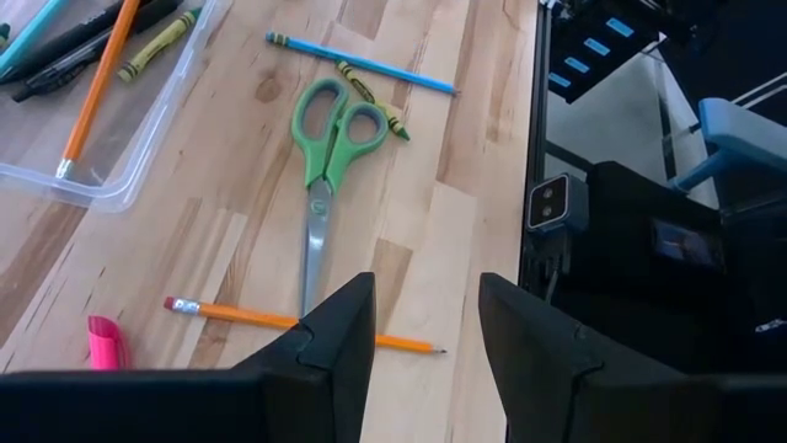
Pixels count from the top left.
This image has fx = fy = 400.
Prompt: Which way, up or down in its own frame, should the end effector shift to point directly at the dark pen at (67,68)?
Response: up

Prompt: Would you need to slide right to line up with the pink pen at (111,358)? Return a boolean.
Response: false

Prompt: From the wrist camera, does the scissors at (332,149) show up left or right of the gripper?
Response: left

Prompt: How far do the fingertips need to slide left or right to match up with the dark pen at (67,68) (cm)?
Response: left by 22.6cm

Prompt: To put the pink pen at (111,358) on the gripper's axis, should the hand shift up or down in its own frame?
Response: down

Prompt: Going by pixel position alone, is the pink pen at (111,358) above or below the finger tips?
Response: below

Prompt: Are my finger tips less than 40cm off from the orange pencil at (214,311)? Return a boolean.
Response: true

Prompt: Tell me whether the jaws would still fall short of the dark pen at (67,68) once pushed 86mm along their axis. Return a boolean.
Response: true

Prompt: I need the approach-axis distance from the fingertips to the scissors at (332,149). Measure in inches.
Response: 8.6in

